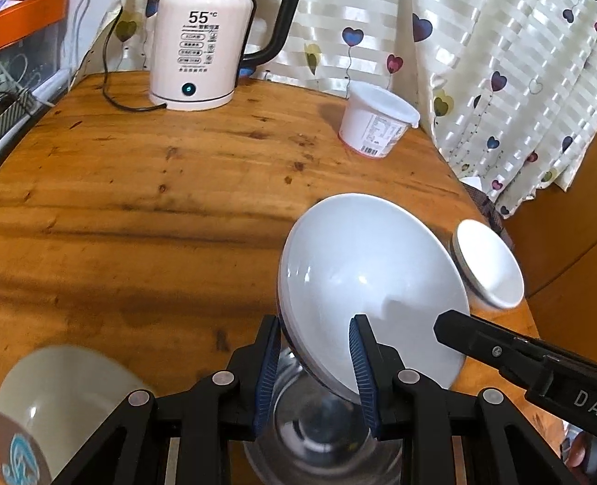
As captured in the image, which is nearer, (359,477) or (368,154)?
(359,477)

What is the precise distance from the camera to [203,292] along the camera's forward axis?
0.708 ft

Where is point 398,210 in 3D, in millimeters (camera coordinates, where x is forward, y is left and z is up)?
(160, -59, 19)

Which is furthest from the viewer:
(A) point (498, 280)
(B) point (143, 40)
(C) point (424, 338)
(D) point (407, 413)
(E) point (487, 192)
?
(E) point (487, 192)

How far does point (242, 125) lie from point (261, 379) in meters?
0.369

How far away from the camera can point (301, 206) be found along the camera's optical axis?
306mm

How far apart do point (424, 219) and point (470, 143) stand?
61.6 centimetres

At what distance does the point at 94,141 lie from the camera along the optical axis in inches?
11.05

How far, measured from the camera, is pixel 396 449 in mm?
169

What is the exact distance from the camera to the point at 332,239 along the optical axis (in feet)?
0.507

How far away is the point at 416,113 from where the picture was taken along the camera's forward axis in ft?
1.242

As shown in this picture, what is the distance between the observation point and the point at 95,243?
0.208m

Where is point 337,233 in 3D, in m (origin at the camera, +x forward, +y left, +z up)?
(0.155, -0.021, 0.005)

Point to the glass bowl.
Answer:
(324, 458)

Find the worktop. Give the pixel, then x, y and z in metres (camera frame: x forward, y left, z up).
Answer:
(129, 199), at (0.246, 0.170, 0.044)

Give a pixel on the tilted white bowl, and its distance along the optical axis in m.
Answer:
[374,283], 0.173 m

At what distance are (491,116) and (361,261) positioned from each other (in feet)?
2.757

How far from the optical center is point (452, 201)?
42.4 centimetres

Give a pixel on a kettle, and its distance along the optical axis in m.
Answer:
(204,34), 0.282 m

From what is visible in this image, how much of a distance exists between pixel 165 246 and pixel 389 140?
13.23 inches

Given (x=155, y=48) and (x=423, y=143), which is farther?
(x=423, y=143)
